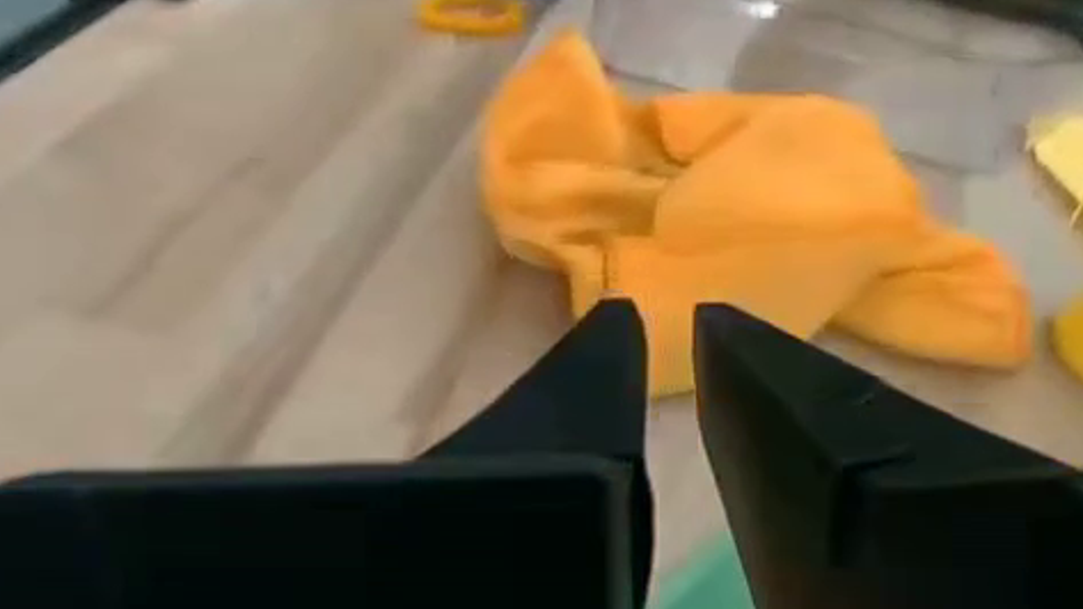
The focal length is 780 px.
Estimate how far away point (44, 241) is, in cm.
28.3
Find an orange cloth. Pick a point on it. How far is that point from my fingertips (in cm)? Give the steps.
Where the fingertips would meet: pixel (660, 340), depth ≈ 10.9 cm
Orange cloth: pixel (745, 223), depth ≈ 30.5 cm
Forward = object depth - fingertip depth = 30.5 - 10.9 = 19.6 cm
Right of the fingertips ≈ 5.2 cm
Down from the fingertips ≈ -1.3 cm
Distance = √(forward² + right² + down²) = √(19.6² + 5.2² + (-1.3)²) = 20.3 cm
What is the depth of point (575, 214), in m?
0.32
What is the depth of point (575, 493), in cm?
3.8
